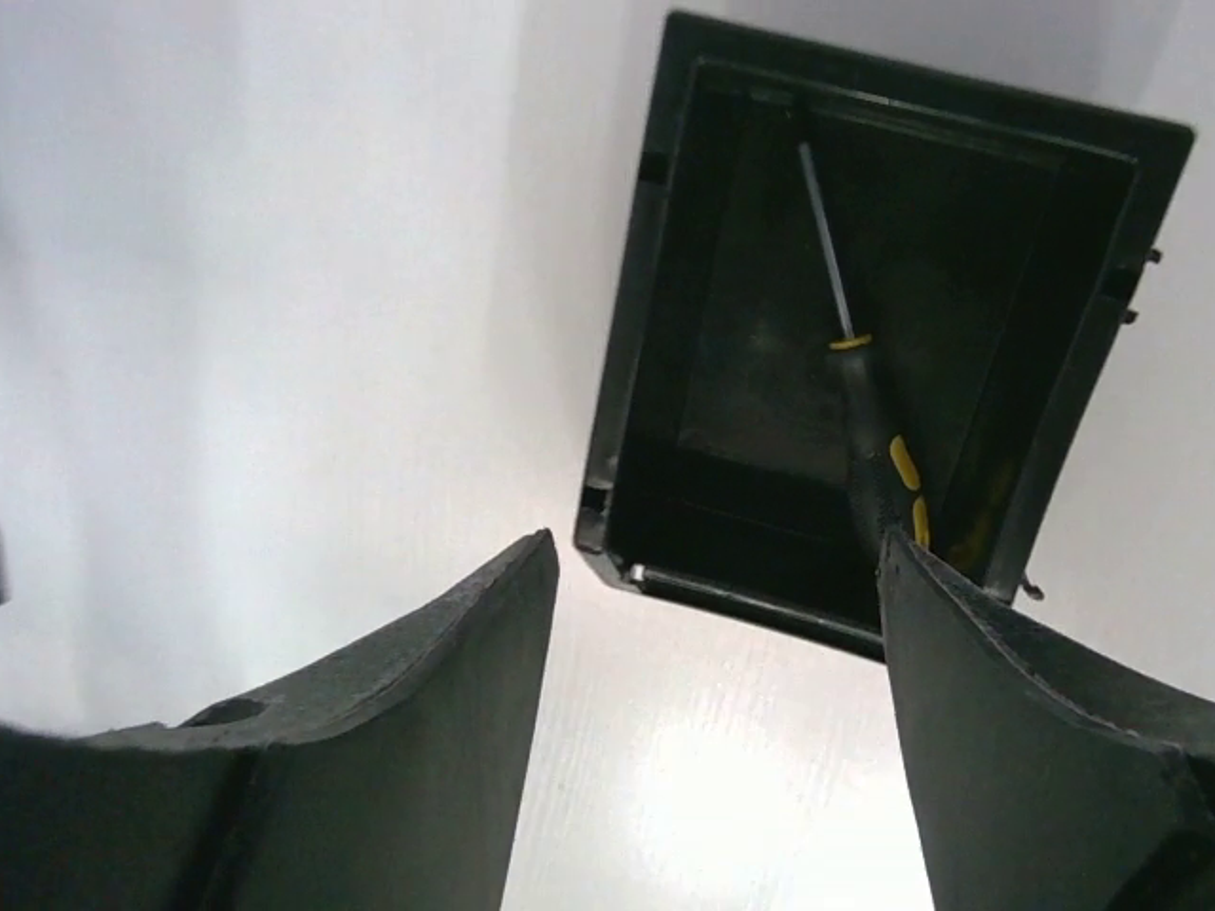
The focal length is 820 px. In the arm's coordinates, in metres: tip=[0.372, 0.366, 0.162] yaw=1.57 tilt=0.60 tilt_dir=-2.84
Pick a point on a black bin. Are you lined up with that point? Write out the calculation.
Black bin: at (640, 363)
Going straight down, the gripper lands at: (801, 376)
Offset right in the image ≈ -0.035 m
Offset up in the image ≈ 0.019 m
Image right, in the arm's axes = (cos(yaw), sin(yaw)) = (cos(1.57), sin(1.57)) = (0.001, 1.000)
Image up, in the arm's axes = (-sin(yaw), cos(yaw)) = (-1.000, 0.001)
Move = offset right * image right + offset up * image up = -0.035 * (0.001, 1.000) + 0.019 * (-1.000, 0.001) = (-0.019, -0.035) m
Goal = tip + move = (0.372, 0.366) + (-0.019, -0.035) = (0.353, 0.331) m
Distance to move = sqrt((-0.019)^2 + (-0.035)^2) = 0.040 m
Lined up (within 0.02 m)? 0.040 >= 0.02, so no
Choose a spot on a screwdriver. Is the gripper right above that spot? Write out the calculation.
Screwdriver: at (872, 422)
Going straight down, the gripper lands at: (801, 376)
Offset right in the image ≈ 0.024 m
Offset up in the image ≈ -0.013 m
Image right, in the arm's axes = (cos(yaw), sin(yaw)) = (cos(1.57), sin(1.57)) = (0.001, 1.000)
Image up, in the arm's axes = (-sin(yaw), cos(yaw)) = (-1.000, 0.001)
Move = offset right * image right + offset up * image up = 0.024 * (0.001, 1.000) + (-0.013) * (-1.000, 0.001) = (0.013, 0.024) m
Goal = tip + move = (0.372, 0.366) + (0.013, 0.024) = (0.385, 0.390) m
Distance to move = sqrt(0.013^2 + 0.024^2) = 0.027 m
Lined up (within 0.02 m)? 0.027 >= 0.02, so no
